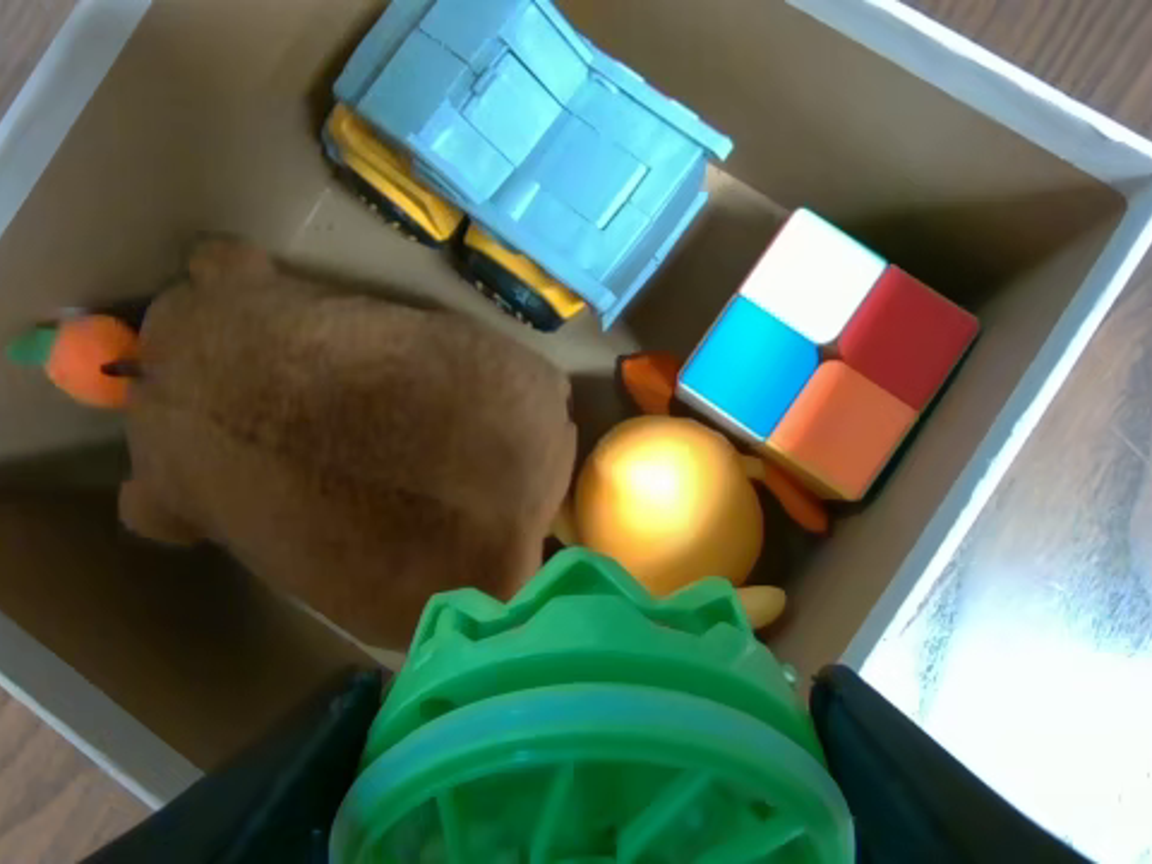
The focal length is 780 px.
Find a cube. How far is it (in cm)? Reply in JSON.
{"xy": [838, 435], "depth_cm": 16.9}
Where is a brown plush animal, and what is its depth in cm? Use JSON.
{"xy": [351, 428], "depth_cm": 15.1}
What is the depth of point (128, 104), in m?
0.164
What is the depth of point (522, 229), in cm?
17.1
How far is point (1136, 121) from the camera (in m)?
0.224
